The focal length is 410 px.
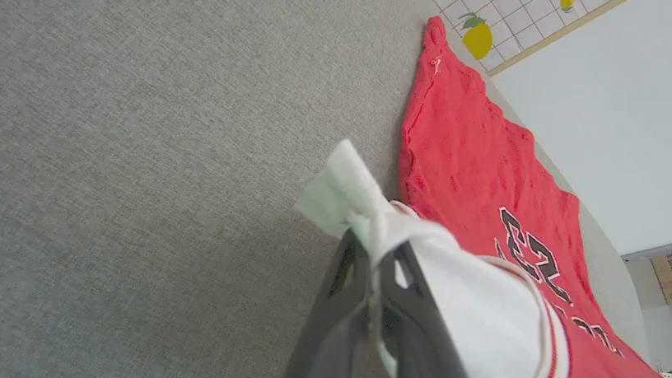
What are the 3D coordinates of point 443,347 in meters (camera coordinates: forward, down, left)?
(0.066, 0.027, -0.018)

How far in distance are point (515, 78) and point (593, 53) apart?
20.5 centimetres

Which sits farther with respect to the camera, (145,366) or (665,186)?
(665,186)

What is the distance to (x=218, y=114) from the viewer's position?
20.5cm

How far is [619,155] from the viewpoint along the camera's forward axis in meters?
1.256

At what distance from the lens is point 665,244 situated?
4.836ft

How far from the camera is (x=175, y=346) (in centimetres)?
16.9

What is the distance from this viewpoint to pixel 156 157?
0.181m

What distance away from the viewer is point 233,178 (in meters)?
0.201

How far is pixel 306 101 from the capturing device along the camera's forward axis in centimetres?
24.5

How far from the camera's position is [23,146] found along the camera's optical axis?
15.2 cm

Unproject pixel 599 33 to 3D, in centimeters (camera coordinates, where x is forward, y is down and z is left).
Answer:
(99.6, -40.1, -67.5)

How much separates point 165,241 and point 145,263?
1.2 centimetres

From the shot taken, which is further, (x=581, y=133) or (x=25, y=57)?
(x=581, y=133)

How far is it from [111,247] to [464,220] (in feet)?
0.752

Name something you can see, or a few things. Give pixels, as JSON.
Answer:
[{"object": "lemon-print wall", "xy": [476, 37]}]

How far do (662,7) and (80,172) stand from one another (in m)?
1.241

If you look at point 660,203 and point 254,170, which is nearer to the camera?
point 254,170
